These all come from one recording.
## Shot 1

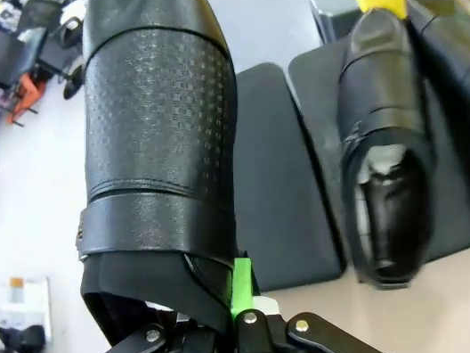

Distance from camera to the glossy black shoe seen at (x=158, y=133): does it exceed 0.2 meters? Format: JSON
{"value": false}

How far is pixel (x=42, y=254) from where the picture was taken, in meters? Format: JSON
{"value_m": 2.239}

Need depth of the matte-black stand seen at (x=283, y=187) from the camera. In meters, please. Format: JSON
{"value_m": 0.344}

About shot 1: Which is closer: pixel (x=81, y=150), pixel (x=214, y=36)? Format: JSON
{"value": "pixel (x=214, y=36)"}

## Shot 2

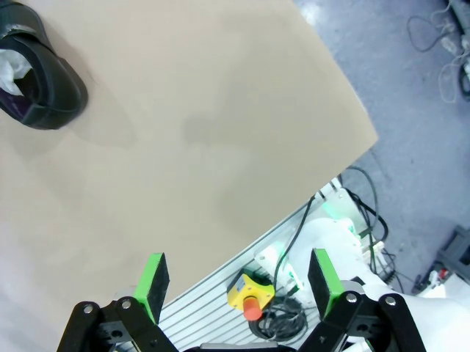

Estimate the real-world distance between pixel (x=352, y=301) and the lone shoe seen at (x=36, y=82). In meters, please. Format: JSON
{"value_m": 0.305}

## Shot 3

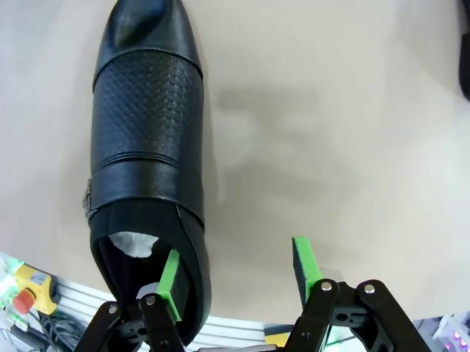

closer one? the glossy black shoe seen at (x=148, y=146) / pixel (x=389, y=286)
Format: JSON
{"value": "glossy black shoe seen at (x=148, y=146)"}

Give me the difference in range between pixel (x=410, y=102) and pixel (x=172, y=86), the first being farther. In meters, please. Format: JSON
{"value_m": 0.054}

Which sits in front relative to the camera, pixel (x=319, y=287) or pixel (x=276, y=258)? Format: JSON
{"value": "pixel (x=319, y=287)"}

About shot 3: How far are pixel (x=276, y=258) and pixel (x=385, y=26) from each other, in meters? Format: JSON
{"value_m": 0.240}

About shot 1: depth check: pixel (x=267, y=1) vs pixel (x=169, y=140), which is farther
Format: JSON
{"value": "pixel (x=267, y=1)"}

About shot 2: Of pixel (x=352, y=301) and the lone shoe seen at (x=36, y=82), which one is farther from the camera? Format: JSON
{"value": "lone shoe seen at (x=36, y=82)"}

